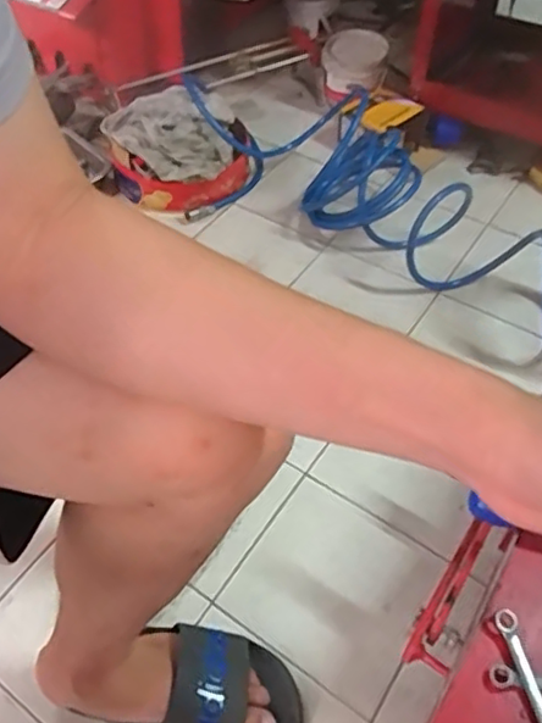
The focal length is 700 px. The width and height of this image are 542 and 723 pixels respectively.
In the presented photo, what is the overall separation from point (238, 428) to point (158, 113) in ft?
3.292

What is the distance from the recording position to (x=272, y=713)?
0.718m

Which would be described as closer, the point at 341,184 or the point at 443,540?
the point at 443,540

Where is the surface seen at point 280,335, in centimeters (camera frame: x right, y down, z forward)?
(0.3, -1.2, 30.5)

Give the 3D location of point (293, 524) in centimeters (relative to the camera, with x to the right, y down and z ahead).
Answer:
(2.5, 19.5, 86.7)

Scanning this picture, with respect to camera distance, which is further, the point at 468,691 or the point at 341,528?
the point at 341,528

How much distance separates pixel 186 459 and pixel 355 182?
0.917 meters

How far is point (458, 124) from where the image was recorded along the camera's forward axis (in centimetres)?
129.6

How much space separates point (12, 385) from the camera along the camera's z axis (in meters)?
0.358

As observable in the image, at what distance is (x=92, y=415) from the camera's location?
0.355 meters

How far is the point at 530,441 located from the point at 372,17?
62.76 inches

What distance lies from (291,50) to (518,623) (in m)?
1.109

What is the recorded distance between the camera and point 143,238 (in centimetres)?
32.7

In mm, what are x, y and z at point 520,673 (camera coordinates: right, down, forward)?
(196, 246, 600)

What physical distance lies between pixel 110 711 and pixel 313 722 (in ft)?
0.676

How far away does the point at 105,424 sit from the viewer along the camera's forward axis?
35.6 cm

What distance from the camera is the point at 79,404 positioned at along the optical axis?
0.354 m

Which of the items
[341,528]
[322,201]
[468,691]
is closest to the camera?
[468,691]

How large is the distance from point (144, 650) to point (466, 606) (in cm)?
35.7

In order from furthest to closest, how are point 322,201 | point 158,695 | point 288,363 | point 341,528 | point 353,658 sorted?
point 322,201, point 341,528, point 353,658, point 158,695, point 288,363

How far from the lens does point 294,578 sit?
82.7 cm

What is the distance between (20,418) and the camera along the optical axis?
362 millimetres
